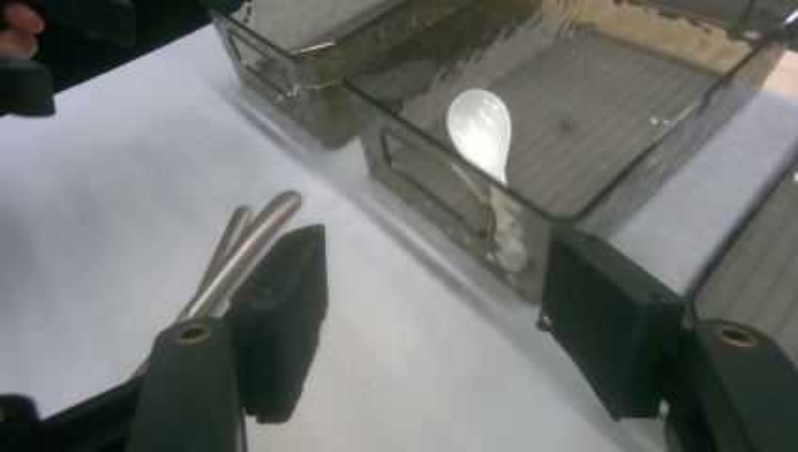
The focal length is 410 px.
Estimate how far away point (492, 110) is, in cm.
28.2
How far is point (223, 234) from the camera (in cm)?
27.5
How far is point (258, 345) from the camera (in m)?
0.067
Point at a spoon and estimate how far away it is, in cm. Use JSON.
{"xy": [477, 119], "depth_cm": 28.1}
